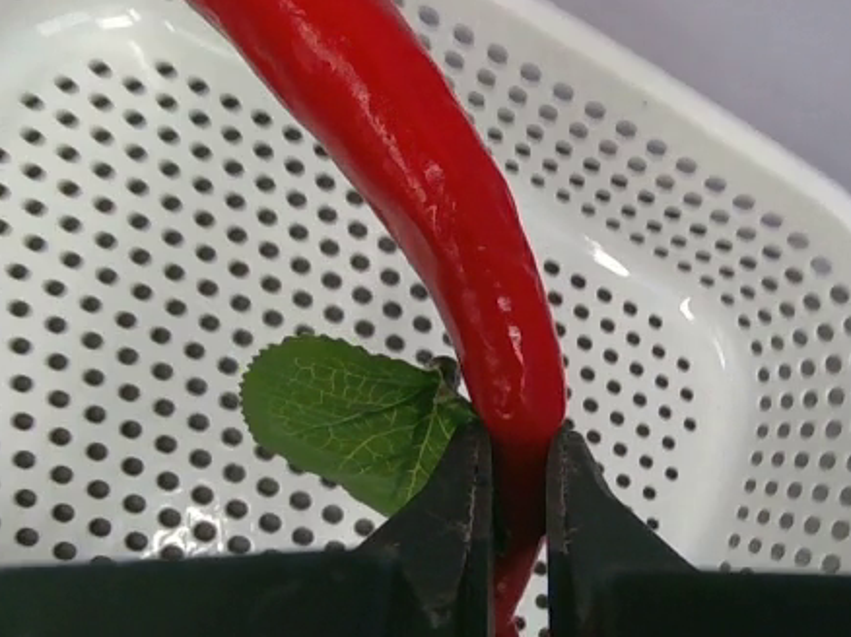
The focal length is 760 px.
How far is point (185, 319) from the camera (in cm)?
26.1
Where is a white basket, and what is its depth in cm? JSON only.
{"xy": [135, 222], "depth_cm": 26.3}
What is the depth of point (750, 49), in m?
0.23
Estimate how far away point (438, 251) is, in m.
0.13
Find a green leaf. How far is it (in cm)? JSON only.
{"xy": [368, 420], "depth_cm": 14.8}
